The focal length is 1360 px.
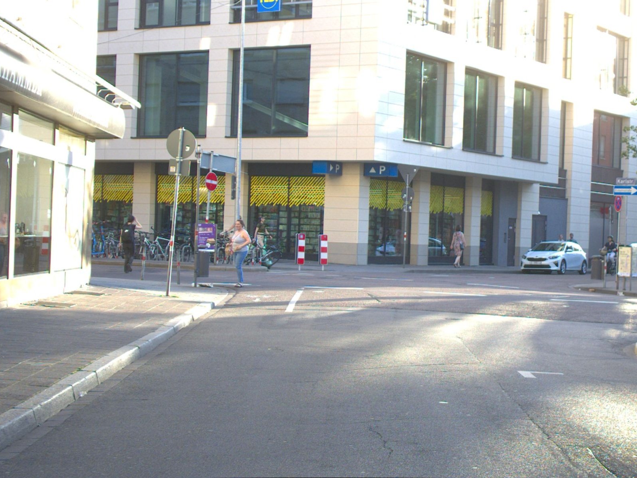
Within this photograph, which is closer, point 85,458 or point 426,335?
point 85,458

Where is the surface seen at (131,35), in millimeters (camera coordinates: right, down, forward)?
(-7601, -8228, 55415)

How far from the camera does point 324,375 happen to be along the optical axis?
13.7m

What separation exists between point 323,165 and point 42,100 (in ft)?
100

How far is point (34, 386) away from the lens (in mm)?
11619

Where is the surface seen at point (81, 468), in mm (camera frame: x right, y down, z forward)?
(-1474, 1419, 8489)

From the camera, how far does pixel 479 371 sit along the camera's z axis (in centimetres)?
1438

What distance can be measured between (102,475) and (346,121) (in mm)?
41984

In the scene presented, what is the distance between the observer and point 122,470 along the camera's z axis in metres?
8.37

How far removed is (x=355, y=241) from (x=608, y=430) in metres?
40.7

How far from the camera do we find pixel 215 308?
23573 mm

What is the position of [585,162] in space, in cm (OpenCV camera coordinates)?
(1333, -379, 6821)

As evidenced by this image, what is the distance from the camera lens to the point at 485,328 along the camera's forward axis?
69.4 feet

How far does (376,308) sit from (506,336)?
18.3 ft

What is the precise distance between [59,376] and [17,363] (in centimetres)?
92

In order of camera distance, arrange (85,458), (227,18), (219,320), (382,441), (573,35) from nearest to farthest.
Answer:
(85,458), (382,441), (219,320), (227,18), (573,35)

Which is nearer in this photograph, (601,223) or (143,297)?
(143,297)

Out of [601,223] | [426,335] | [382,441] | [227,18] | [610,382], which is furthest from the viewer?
[601,223]

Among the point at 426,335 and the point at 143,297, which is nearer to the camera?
the point at 426,335

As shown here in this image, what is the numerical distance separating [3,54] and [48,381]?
6.41 m

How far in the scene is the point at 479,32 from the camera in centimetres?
5473

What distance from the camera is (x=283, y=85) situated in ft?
257

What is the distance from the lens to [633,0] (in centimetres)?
7537
